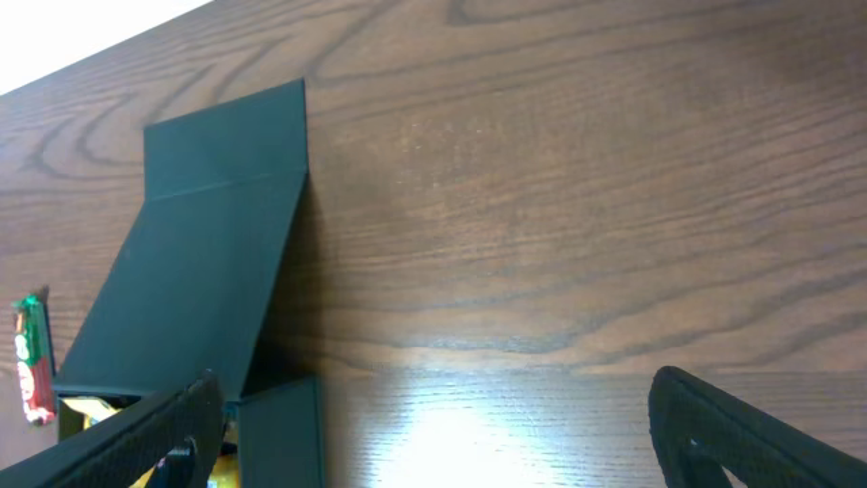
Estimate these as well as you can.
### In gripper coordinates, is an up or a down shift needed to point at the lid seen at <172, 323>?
Down.

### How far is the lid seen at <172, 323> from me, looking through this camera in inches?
Approximately 13 inches.

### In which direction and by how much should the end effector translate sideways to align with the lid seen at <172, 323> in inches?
Left by 8 inches.

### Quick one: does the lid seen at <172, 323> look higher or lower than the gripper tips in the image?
Higher.

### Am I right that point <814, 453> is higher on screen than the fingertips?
No.

